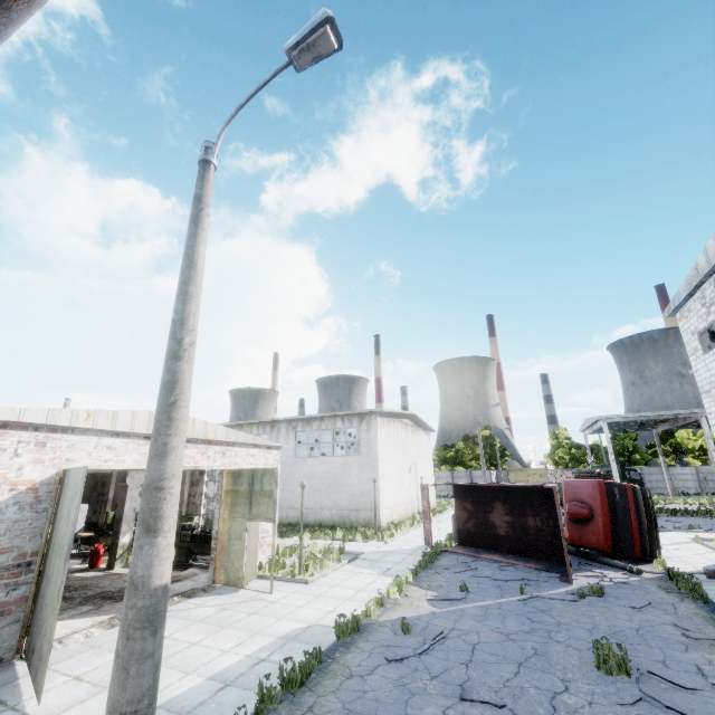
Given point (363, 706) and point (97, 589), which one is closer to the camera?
point (363, 706)

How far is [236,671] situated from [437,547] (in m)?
11.6

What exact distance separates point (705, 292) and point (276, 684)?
66.3 ft

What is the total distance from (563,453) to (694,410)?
118 feet

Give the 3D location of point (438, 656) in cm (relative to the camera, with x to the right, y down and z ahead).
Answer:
(172, 634, 759)

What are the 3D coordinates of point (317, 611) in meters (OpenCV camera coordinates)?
(-1.13, 7.24, 10.18)

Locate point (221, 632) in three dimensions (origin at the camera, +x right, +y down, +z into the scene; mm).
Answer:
(-3390, 6879, 8930)

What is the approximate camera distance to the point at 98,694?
256 inches

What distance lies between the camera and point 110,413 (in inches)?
395

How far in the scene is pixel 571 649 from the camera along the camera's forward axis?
7762 millimetres

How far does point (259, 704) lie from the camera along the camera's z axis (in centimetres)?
602

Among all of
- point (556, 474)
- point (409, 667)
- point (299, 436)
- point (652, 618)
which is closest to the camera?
point (409, 667)

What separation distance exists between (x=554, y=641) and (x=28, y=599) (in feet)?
39.2

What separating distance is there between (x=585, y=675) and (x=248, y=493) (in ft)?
33.9

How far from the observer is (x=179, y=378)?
182 inches

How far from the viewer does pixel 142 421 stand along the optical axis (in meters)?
10.9

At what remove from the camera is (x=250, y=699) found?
6.24m

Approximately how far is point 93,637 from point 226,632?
324cm

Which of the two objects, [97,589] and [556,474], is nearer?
[97,589]

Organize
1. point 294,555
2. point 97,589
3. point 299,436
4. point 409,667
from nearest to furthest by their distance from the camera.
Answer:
1. point 409,667
2. point 97,589
3. point 294,555
4. point 299,436

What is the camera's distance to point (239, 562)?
12.3 m

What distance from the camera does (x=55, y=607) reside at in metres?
6.61

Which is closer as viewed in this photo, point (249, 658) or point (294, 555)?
point (249, 658)
